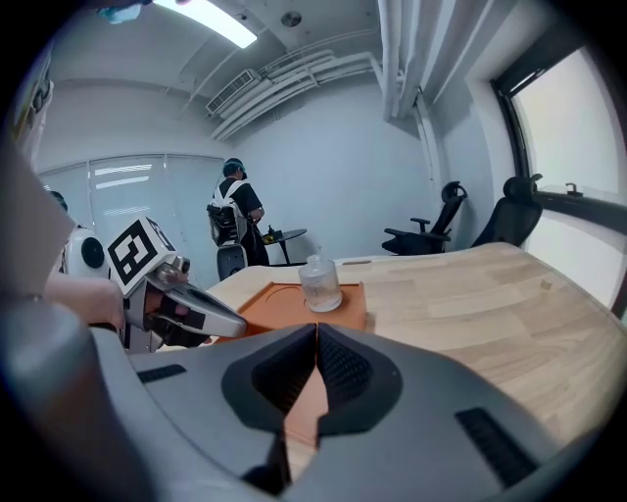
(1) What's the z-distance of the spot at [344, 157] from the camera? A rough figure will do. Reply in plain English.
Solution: Its depth is about 1.8 m.
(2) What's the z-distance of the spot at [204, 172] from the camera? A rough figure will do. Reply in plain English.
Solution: Its depth is about 1.9 m.
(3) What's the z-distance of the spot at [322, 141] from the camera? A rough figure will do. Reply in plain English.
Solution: Its depth is about 1.8 m.
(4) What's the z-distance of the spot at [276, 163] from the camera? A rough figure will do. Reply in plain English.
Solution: Its depth is about 2.1 m.
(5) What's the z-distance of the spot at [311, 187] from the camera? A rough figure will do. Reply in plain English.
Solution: Its depth is about 2.1 m.
